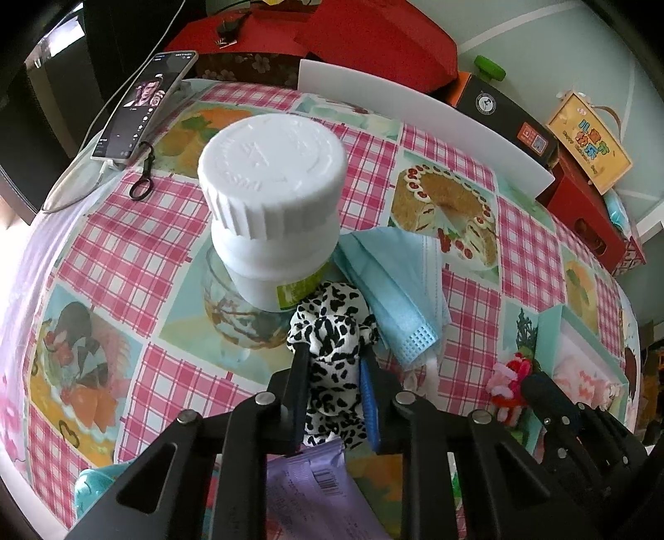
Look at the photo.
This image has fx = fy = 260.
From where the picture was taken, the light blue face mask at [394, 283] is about 0.138 metres away.
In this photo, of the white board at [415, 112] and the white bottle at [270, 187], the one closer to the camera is the white bottle.
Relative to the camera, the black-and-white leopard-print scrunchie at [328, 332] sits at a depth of 0.116 metres.
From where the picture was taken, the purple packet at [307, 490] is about 0.107 metres away.
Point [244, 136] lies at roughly 0.073 metres from the camera.
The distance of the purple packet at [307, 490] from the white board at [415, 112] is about 0.392 metres.
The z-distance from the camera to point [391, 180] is 0.208 metres.
